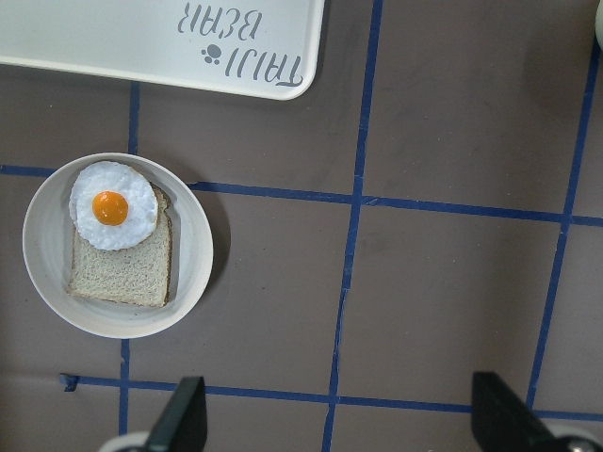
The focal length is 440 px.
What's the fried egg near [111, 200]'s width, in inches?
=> 3.5 in
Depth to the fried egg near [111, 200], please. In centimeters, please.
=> 44.4 cm
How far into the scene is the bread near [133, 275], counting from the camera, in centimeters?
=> 47.0 cm
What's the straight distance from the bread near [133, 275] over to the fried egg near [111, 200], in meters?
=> 0.084 m
